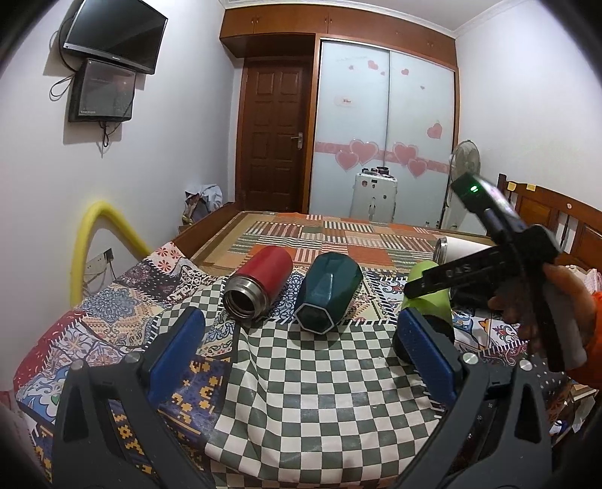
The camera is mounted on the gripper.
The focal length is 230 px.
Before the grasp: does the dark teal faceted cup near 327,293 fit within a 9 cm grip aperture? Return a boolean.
true
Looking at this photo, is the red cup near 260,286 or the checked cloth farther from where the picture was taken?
the red cup
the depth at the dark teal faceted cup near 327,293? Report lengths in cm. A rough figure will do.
23 cm
